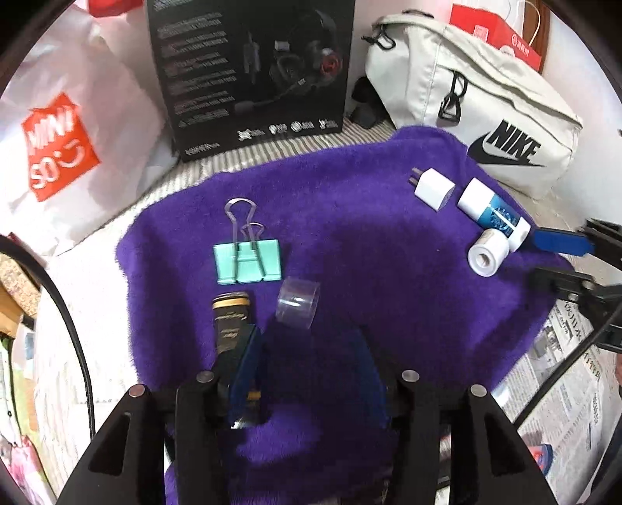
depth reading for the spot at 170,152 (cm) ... 22
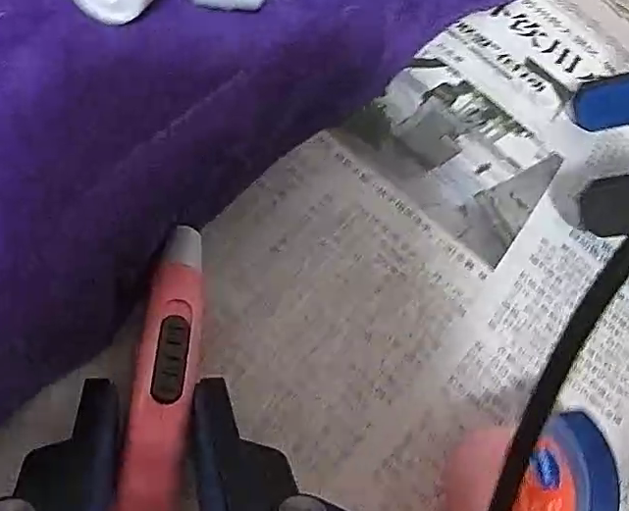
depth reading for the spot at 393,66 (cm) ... 19
